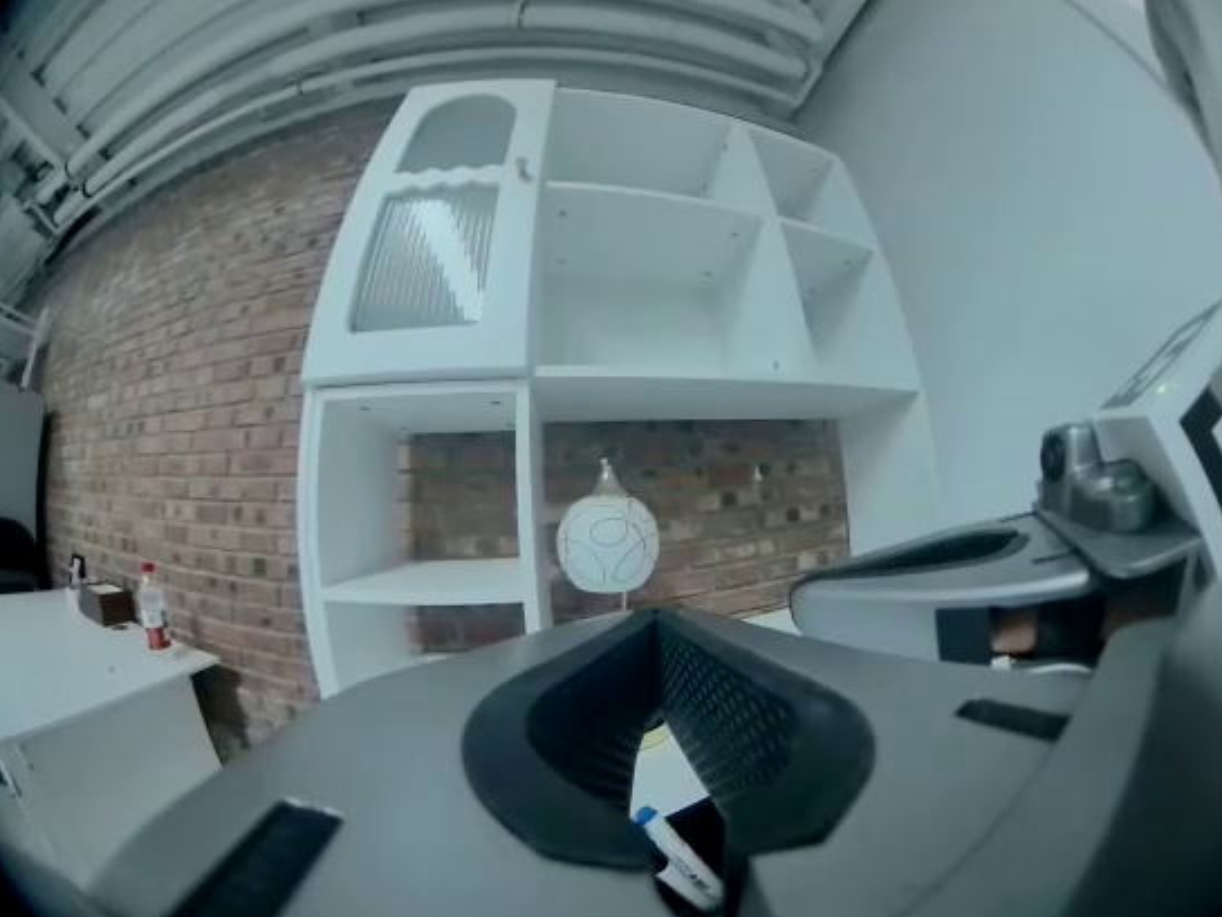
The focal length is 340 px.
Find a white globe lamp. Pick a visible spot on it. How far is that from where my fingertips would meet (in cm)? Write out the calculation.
Where the fingertips would meet: pixel (672, 596), depth ≈ 11.0 cm
White globe lamp: pixel (606, 541), depth ≈ 37.3 cm
Ahead = object depth - fingertip depth = 37.3 - 11.0 = 26.3 cm
Right of the fingertips ≈ -5.6 cm
Down from the fingertips ≈ 6.1 cm
Distance = √(ahead² + right² + down²) = √(26.3² + (-5.6)² + 6.1²) = 27.6 cm
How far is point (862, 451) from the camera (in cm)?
70.0
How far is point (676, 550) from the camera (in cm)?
70.0
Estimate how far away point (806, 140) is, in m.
1.08
